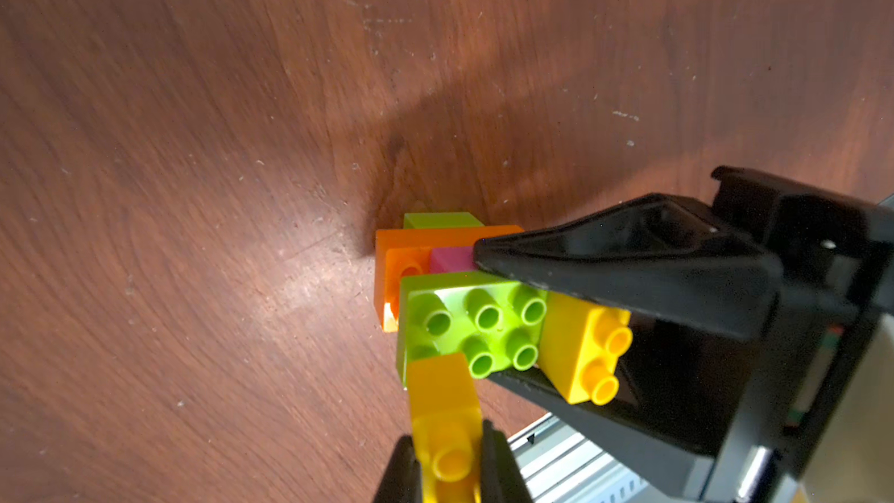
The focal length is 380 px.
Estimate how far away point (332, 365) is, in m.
0.193
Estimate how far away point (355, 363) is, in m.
0.197
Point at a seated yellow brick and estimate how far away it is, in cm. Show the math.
Pixel: (587, 334)
Edge pixels: (569, 403), (593, 303)
Apparent span = √((593 - 569)² + (403 - 303)²) = 103 px
Physical span ≈ 3.5 cm
Distance from the camera = focal length · physical span / apparent span = 380 · 3.5 / 103 = 12.9 cm
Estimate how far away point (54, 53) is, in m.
0.116
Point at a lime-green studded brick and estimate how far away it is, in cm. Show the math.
Pixel: (474, 313)
Edge pixels: (399, 331), (544, 318)
Apparent span = √((544 - 399)² + (331 - 318)²) = 146 px
Physical span ≈ 5.1 cm
Distance from the camera = focal length · physical span / apparent span = 380 · 5.1 / 146 = 13.3 cm
